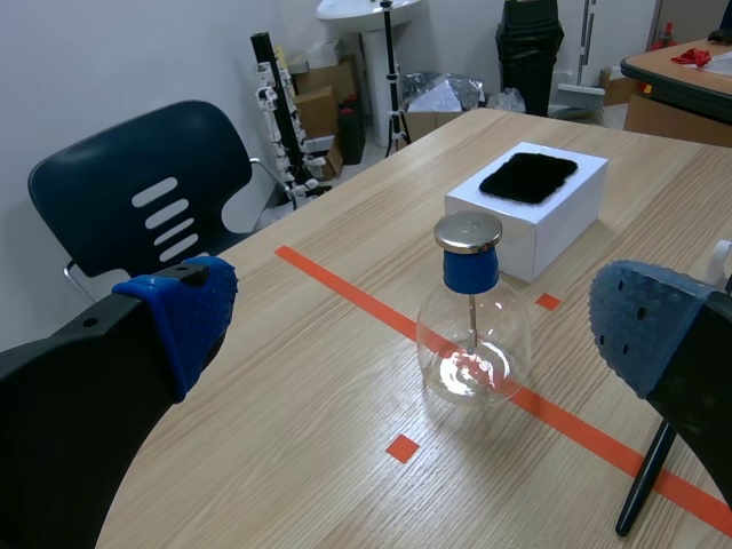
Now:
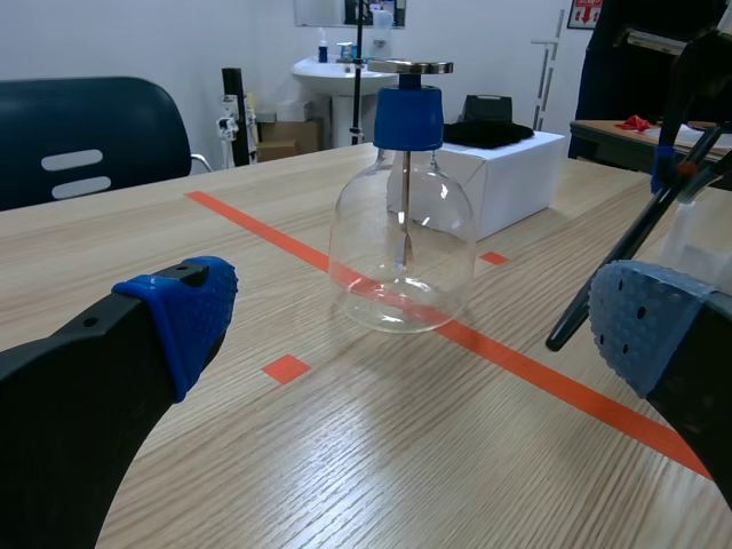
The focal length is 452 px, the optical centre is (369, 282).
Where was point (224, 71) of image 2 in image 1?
[253, 39]
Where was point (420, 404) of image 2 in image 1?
[501, 473]
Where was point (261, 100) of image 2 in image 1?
[290, 49]
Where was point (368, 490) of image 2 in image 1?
out of view
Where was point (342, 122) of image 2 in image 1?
[376, 58]
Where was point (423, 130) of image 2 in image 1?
[484, 277]
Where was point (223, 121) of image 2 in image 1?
[262, 92]
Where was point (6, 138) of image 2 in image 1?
[103, 191]
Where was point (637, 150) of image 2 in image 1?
[695, 96]
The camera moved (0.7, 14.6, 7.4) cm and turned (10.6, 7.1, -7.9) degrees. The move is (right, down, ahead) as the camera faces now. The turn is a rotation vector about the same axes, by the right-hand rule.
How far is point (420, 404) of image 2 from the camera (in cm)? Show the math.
Match in image 1: (501, 473)
Lens distortion: small
With the camera's turn undone = (501, 473) rotated by (-10.6, -7.1, 7.9) degrees = (417, 589)
Shift in y = 589 - 404 = 185 px
Pixels from centre = 589 - 282 = 307 px
Depth = (focal length · move down - pixels from centre · move ahead) / shift = (452 · 14.6 - 307 · 7.4) / 185 = (6599.2 - 2271.8) / 185 = 4327.4 / 185 = 23.4 cm
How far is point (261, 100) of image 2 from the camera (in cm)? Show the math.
Match in image 1: (290, 49)
Lens distortion: small
With the camera's turn undone = (290, 49) rotated by (-10.6, -7.1, 7.9) degrees = (265, 131)
Shift in y = 131 - 100 = 31 px
Pixels from centre = 131 - 282 = -151 px
Depth = (focal length · move down - pixels from centre · move ahead) / shift = (452 · 14.6 - (-151) · 7.4) / 31 = (6599.2 - (-1117.4)) / 31 = 7716.6 / 31 = 248.9 cm
